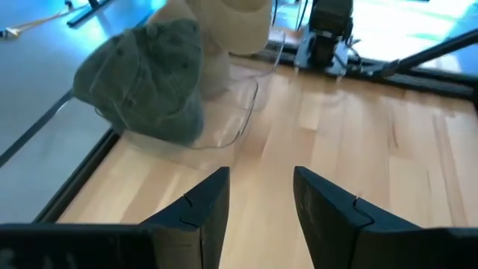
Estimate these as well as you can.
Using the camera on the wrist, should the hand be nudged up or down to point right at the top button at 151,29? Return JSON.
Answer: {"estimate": "up"}
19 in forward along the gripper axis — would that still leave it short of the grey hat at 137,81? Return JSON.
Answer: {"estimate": false}
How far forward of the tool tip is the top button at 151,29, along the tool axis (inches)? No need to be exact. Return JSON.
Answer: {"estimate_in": 11}
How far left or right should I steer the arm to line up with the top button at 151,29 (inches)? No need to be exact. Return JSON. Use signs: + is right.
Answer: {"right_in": -6}
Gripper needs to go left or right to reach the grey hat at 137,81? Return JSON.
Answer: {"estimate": "left"}
